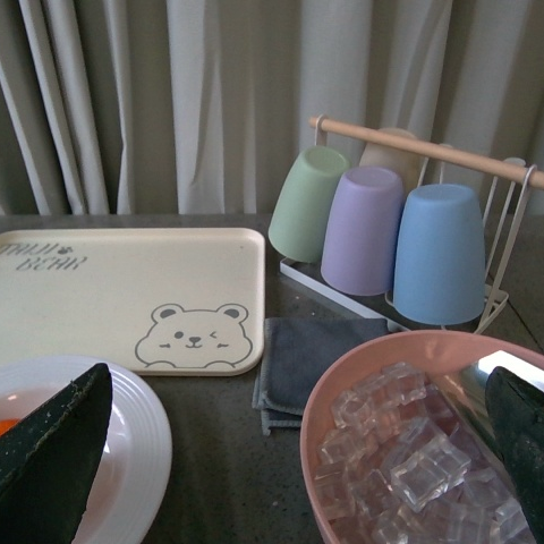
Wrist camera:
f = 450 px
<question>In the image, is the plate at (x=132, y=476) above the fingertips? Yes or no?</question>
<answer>No</answer>
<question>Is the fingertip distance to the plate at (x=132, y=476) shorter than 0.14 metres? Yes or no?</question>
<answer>No</answer>
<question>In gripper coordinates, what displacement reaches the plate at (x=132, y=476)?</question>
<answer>0.100 metres left, then 0.211 metres down, then 0.128 metres forward</answer>
